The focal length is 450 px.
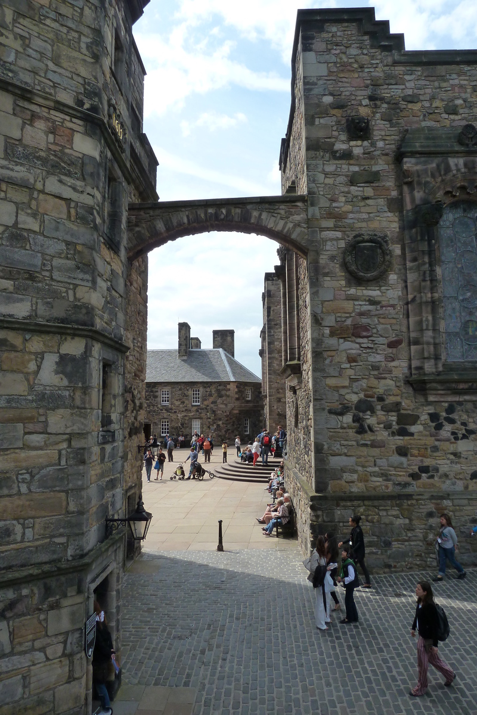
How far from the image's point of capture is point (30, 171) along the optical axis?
4.91m

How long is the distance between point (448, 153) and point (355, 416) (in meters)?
5.85

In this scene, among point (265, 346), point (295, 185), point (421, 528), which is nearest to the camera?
point (421, 528)

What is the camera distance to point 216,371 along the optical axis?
3712 centimetres

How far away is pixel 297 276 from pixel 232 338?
29.1 meters

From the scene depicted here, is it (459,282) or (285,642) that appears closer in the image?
(285,642)

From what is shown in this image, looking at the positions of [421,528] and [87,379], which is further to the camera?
[421,528]

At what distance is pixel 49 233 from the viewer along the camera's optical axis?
5.02m

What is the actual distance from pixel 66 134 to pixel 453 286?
25.8 feet

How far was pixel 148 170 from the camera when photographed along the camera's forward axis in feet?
37.6

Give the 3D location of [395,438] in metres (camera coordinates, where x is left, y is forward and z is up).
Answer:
(-3.14, 9.04, -1.63)

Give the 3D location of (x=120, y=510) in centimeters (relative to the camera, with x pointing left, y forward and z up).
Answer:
(167, 638, -216)

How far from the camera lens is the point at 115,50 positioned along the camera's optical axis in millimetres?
7109

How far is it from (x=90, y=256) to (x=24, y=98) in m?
1.77

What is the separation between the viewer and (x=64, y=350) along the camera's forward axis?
4996 millimetres

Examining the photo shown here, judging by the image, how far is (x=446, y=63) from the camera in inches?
380

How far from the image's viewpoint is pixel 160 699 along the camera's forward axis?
17.4 feet

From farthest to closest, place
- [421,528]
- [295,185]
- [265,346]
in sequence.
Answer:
[265,346], [295,185], [421,528]

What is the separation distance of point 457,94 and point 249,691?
1148cm

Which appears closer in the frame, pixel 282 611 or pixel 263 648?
pixel 263 648

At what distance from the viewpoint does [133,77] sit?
1023cm

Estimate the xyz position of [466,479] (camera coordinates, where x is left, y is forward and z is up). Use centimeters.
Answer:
(-455, 900, -245)

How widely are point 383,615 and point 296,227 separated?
728 centimetres
